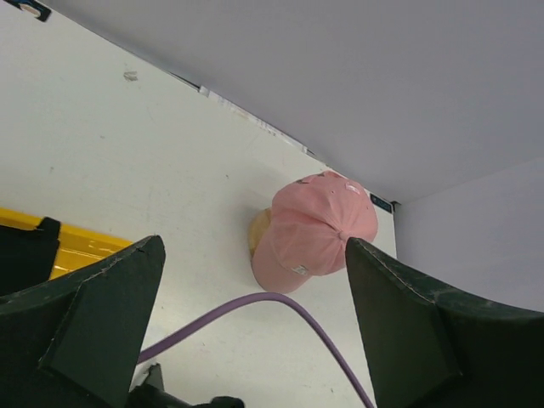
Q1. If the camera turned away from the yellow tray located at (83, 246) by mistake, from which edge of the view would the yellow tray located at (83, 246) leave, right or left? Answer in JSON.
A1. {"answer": "left"}

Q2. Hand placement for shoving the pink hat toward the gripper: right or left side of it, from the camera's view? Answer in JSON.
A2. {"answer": "right"}

